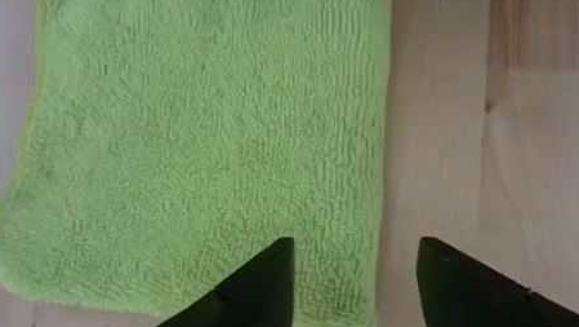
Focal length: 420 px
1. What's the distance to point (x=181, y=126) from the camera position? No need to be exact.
Somewhere near 18 cm.
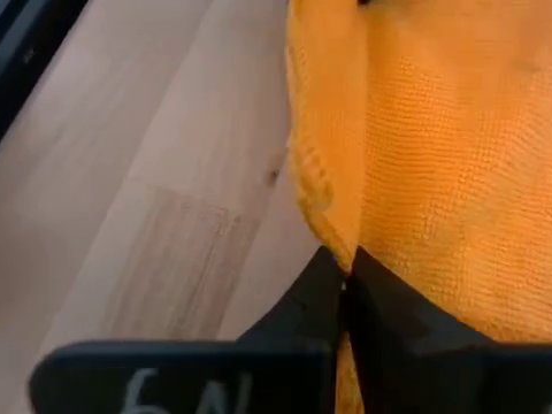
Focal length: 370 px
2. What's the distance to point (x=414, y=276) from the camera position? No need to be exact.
Somewhere near 10 cm.
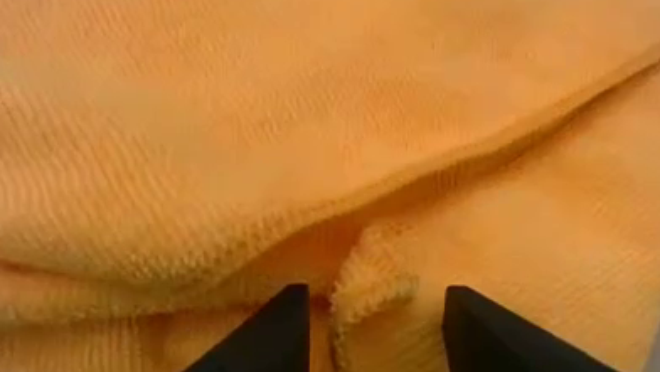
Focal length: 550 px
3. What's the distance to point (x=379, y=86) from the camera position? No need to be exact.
Somewhere near 14 cm.
